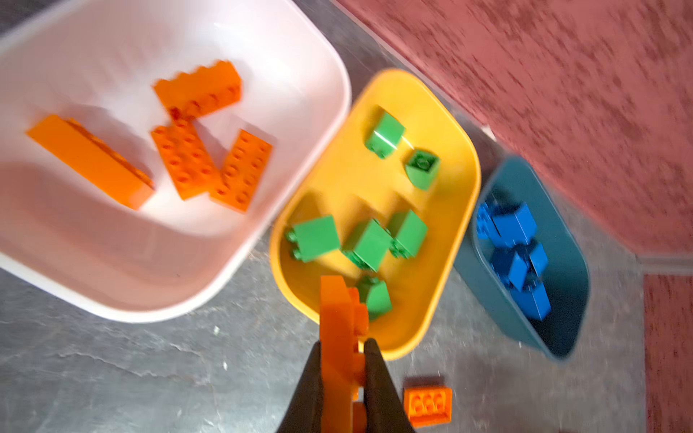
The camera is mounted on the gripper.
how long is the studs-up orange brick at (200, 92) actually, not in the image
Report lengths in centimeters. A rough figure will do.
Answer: The longest measurement of the studs-up orange brick at (200, 92) is around 6 cm.
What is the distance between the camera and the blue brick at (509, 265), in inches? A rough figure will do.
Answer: The range from the camera to the blue brick at (509, 265) is 13 in.
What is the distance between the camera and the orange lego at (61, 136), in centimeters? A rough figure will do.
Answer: The camera sees the orange lego at (61, 136) at a depth of 16 cm.
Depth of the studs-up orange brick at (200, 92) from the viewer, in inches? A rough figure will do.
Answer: The distance between the lens and the studs-up orange brick at (200, 92) is 8 in.
